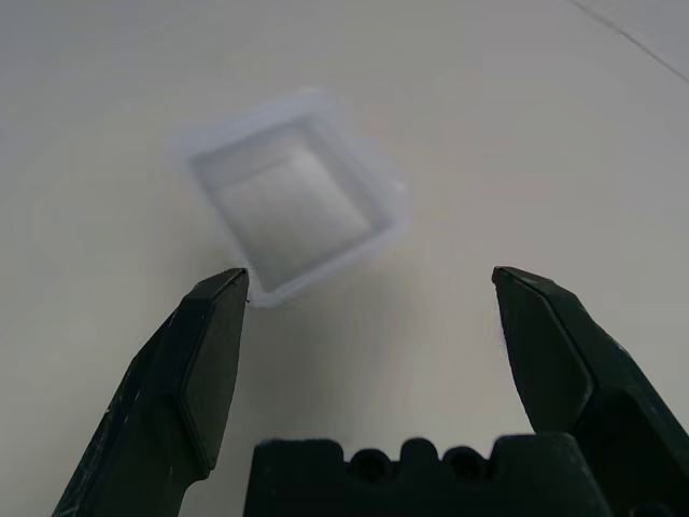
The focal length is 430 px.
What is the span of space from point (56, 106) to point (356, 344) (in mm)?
277

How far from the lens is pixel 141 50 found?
34.7cm

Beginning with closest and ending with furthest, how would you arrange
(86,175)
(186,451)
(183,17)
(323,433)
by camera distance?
(186,451), (323,433), (86,175), (183,17)

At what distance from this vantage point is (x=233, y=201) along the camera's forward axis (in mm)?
277

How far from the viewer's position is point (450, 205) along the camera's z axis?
0.293 m

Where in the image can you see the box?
(292, 199)

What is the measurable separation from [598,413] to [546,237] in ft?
0.764

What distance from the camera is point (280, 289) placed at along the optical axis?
24.9cm

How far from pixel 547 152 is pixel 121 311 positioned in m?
0.317

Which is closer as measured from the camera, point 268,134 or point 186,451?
point 186,451

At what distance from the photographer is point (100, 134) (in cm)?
29.8

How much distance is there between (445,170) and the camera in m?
0.308

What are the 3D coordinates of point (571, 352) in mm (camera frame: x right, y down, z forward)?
(46, 19, 83)

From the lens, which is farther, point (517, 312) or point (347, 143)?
point (347, 143)

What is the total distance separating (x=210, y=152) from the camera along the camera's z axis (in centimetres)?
29.8

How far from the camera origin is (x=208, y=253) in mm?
257

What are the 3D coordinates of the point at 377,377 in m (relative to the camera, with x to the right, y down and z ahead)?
(0.021, 0.064, 0.228)

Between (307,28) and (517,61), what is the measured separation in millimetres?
192
